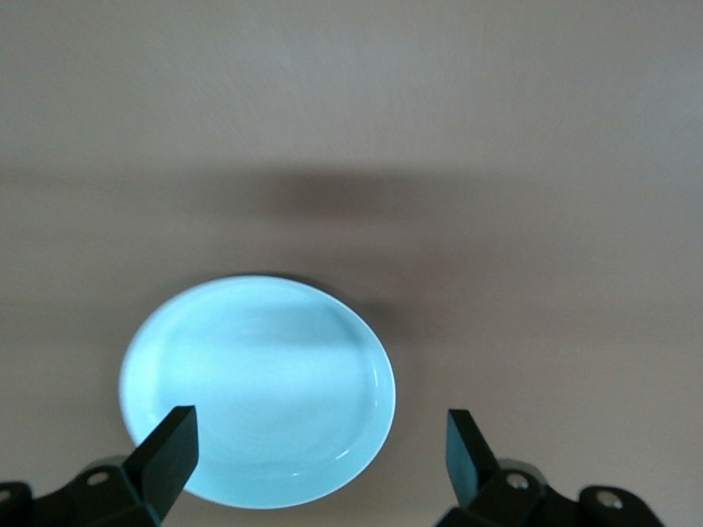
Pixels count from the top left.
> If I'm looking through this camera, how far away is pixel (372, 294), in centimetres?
Somewhere near 30.0 centimetres.
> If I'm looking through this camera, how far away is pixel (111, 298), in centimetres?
Somewhere near 29.0 centimetres.
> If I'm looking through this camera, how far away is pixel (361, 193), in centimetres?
Somewhere near 28.0 centimetres.
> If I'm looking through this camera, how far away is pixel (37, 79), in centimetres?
Somewhere near 25.1 centimetres.
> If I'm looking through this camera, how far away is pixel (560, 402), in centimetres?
Somewhere near 33.1 centimetres.
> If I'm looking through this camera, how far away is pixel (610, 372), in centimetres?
Somewhere near 32.7 centimetres.
